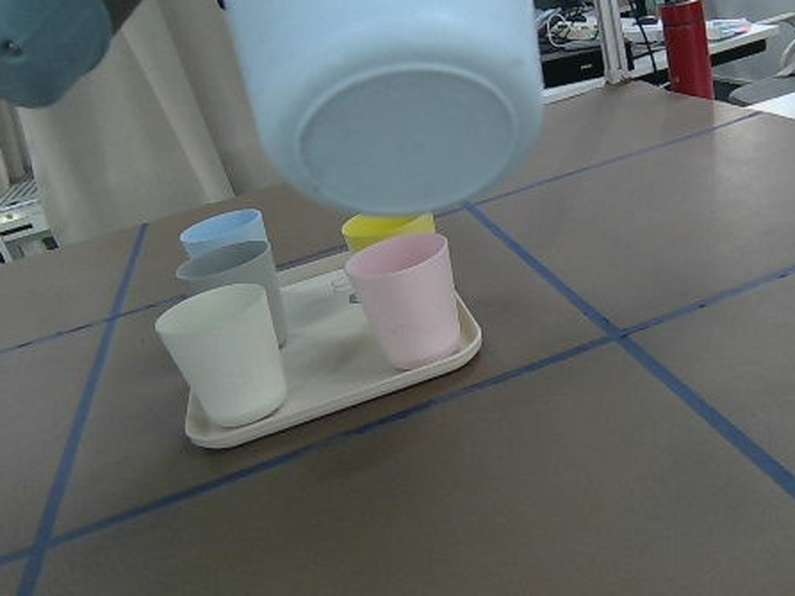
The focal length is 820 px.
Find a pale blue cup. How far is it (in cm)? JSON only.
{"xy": [237, 227], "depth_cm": 78.6}
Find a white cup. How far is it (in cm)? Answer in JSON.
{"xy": [218, 334], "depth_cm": 54.7}
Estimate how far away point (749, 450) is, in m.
0.443
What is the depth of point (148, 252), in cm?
105.8
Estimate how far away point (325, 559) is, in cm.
43.7
